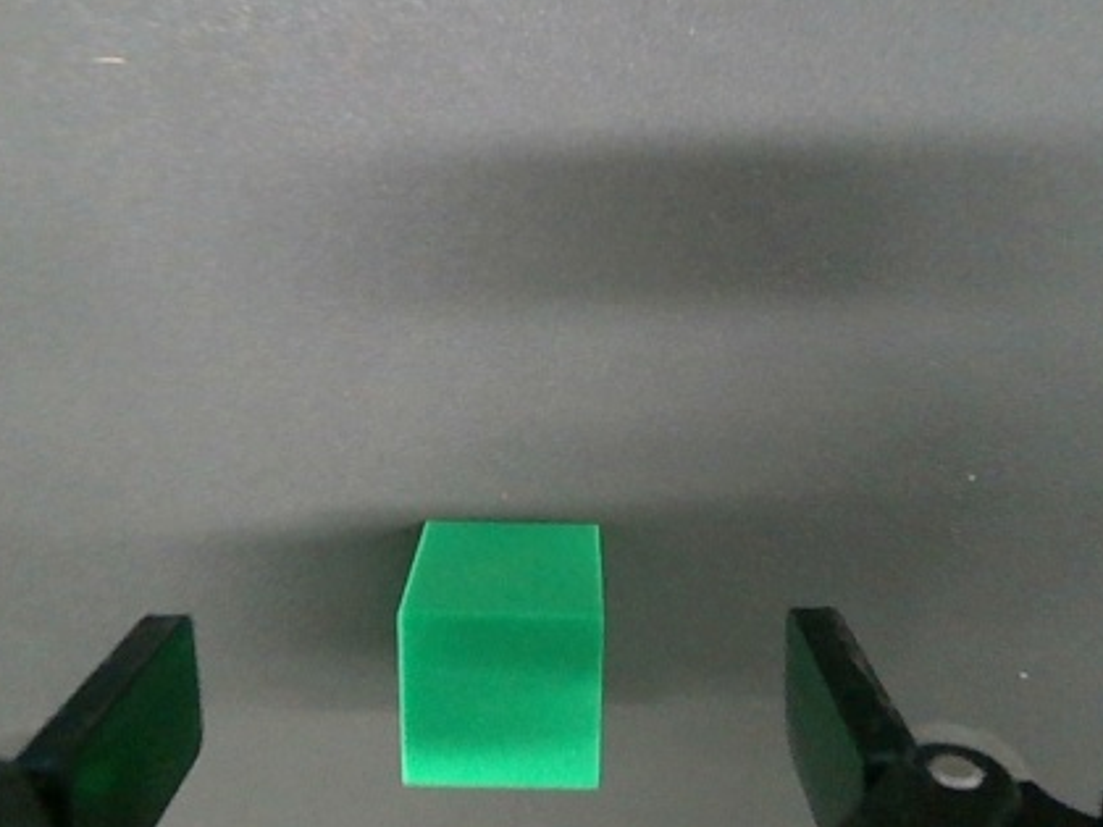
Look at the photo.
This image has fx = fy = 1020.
[request] What depth would a depth sensor at the camera report for the green cube in cm?
[reply] about 17.1cm
[request] Tell me the width of the green cube in the real world. [cm]
[reply] about 3.4cm
